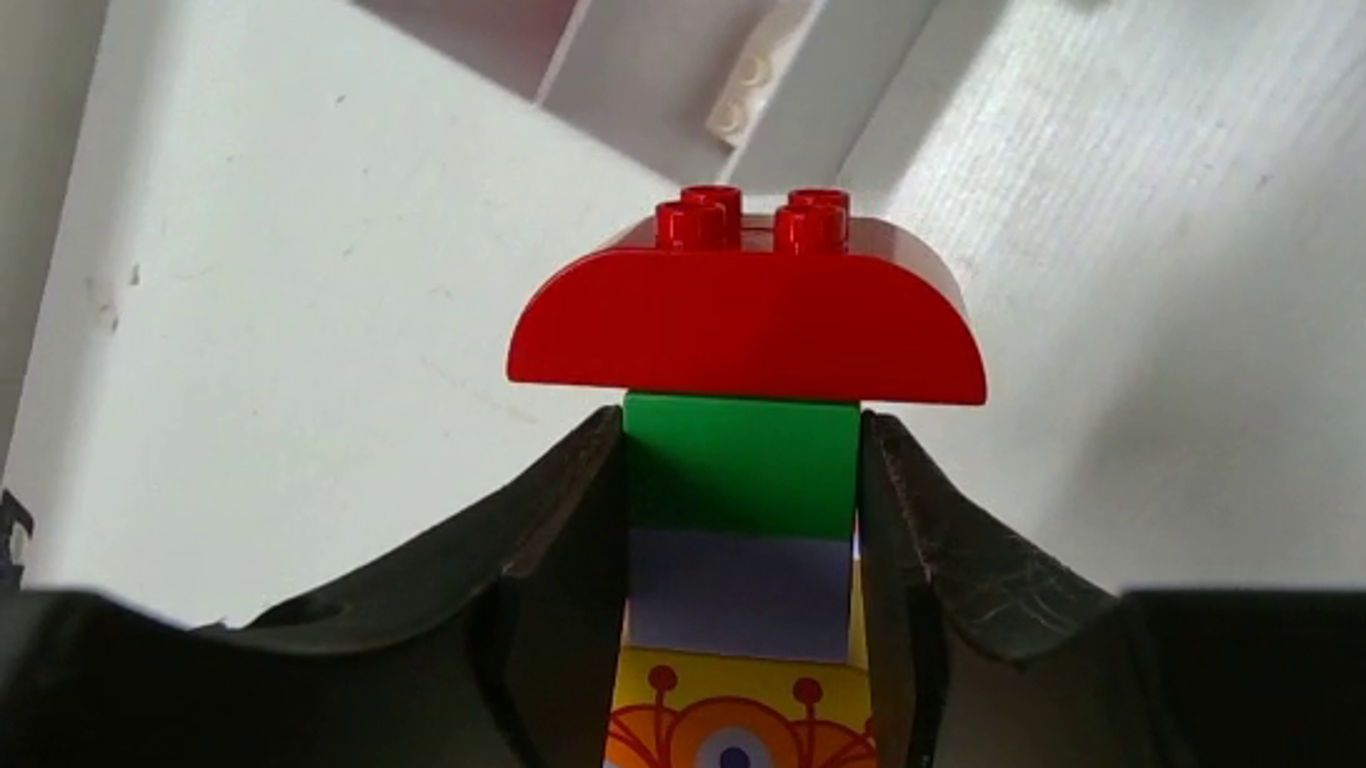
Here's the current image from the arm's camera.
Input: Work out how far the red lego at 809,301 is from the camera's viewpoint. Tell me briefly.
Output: About 12.5 cm from the camera.
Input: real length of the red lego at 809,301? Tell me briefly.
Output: Estimated 5.3 cm.
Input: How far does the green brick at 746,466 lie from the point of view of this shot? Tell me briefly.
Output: Estimated at 13.2 cm.
